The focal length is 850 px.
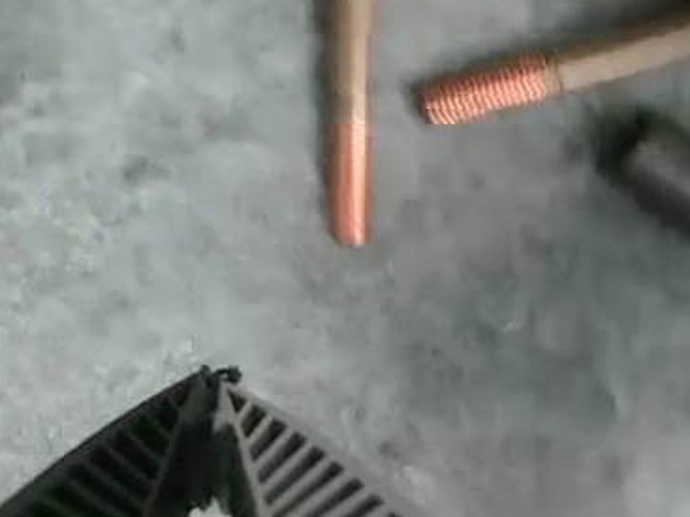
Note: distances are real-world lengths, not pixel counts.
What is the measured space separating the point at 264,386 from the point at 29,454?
0.06 m

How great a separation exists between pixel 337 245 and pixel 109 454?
0.343ft

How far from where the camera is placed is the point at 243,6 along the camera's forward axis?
7.35 inches

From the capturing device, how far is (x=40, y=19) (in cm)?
18.2

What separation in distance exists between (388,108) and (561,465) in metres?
0.10

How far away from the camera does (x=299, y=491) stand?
101 mm

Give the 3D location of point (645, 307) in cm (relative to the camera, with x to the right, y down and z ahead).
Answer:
(7.2, 1.2, 21.4)

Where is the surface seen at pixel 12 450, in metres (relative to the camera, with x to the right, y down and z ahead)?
(-0.084, 0.049, 0.207)

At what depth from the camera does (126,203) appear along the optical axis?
195 mm

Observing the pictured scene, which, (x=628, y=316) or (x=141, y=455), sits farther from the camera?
(x=628, y=316)

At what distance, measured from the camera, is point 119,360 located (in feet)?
0.67

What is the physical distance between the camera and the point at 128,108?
18.9cm

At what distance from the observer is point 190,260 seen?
0.656ft

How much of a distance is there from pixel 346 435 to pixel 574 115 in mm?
94

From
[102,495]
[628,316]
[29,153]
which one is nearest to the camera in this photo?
[102,495]

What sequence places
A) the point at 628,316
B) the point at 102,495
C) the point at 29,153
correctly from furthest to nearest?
the point at 628,316, the point at 29,153, the point at 102,495

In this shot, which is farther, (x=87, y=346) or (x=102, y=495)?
(x=87, y=346)

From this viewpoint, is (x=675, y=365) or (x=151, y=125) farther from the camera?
(x=675, y=365)

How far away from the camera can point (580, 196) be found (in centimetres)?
20.6

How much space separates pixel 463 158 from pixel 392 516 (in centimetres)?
11.8

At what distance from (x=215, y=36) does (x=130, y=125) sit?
0.03m

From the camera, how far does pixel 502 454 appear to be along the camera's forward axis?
8.66 inches

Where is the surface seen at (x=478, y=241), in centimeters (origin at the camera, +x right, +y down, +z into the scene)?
(3.1, -0.4, 20.6)
